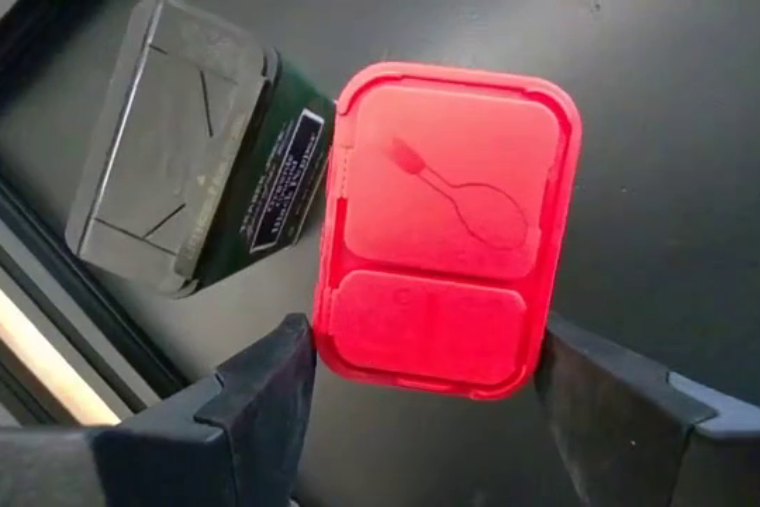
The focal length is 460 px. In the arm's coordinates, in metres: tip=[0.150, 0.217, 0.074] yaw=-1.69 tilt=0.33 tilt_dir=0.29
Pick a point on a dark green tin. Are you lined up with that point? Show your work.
Dark green tin: at (193, 155)
Spot straight below the gripper: (422, 337)
Offset right in the picture ≈ -0.048 m
Offset up in the picture ≈ 0.042 m
Picture right, in the arm's axes = (cos(yaw), sin(yaw)) = (cos(-1.69), sin(-1.69)) = (-0.119, -0.993)
Picture up, in the arm's axes = (-sin(yaw), cos(yaw)) = (0.993, -0.119)
Move = offset right * picture right + offset up * picture up = -0.048 * (-0.119, -0.993) + 0.042 * (0.993, -0.119) = (0.047, 0.043) m
Goal = tip + move = (0.150, 0.217) + (0.047, 0.043) = (0.197, 0.260) m
Length of the move = sqrt(0.047^2 + 0.043^2) = 0.064 m
Lined up (within 0.02 m)? 0.064 >= 0.02, so no
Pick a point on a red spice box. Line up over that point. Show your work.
Red spice box: at (446, 224)
Spot straight below the gripper: (422, 337)
Offset right in the picture ≈ 0.006 m
Offset up in the picture ≈ 0.026 m
Picture right, in the arm's axes = (cos(yaw), sin(yaw)) = (cos(-1.69), sin(-1.69)) = (-0.119, -0.993)
Picture up, in the arm's axes = (-sin(yaw), cos(yaw)) = (0.993, -0.119)
Move = offset right * picture right + offset up * picture up = 0.006 * (-0.119, -0.993) + 0.026 * (0.993, -0.119) = (0.025, -0.009) m
Goal = tip + move = (0.150, 0.217) + (0.025, -0.009) = (0.175, 0.208) m
Length of the move = sqrt(0.025^2 + (-0.009)^2) = 0.027 m
Lined up already (within 0.02 m)? 0.027 >= 0.02, so no
